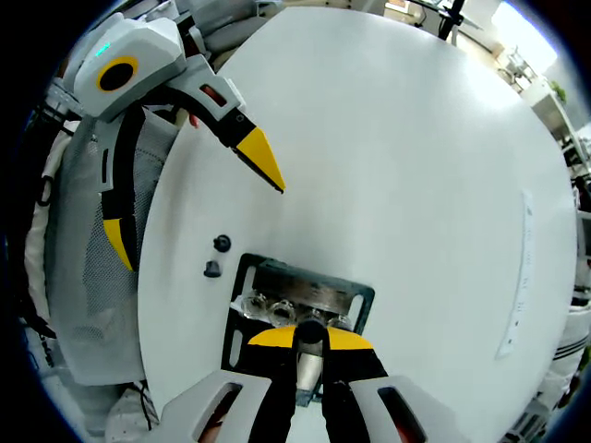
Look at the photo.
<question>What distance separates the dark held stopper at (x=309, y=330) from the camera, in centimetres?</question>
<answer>10.5cm</answer>
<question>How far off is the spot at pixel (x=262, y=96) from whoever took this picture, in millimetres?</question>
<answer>212mm</answer>
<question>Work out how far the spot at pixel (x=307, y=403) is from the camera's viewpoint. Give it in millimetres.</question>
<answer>158mm</answer>
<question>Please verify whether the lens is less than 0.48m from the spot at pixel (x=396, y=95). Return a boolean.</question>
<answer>True</answer>
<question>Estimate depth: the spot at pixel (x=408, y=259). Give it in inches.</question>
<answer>7.4in</answer>
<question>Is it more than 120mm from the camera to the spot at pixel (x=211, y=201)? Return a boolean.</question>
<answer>True</answer>
